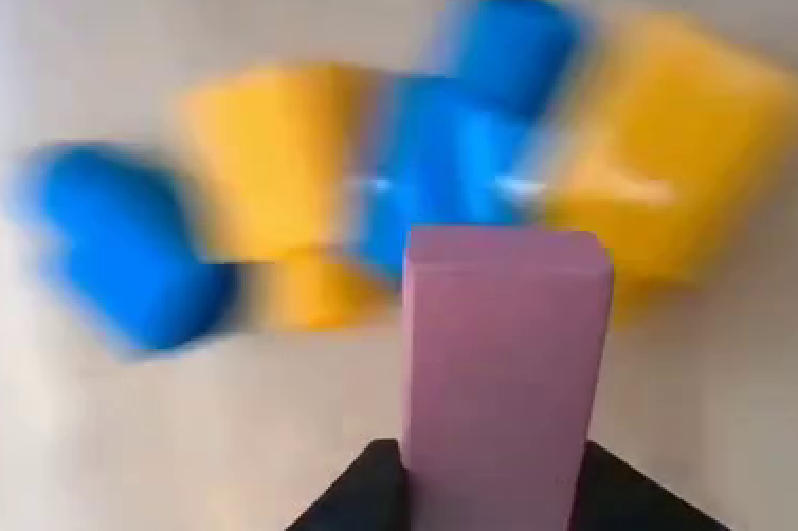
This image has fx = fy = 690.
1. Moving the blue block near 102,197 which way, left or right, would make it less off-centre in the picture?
Right.
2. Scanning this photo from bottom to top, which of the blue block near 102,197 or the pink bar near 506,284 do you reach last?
The blue block.
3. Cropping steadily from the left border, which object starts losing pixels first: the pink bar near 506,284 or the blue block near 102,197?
The blue block.
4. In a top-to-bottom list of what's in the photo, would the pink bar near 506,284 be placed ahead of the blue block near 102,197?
No.
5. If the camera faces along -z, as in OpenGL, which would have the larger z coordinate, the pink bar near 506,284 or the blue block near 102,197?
The pink bar.
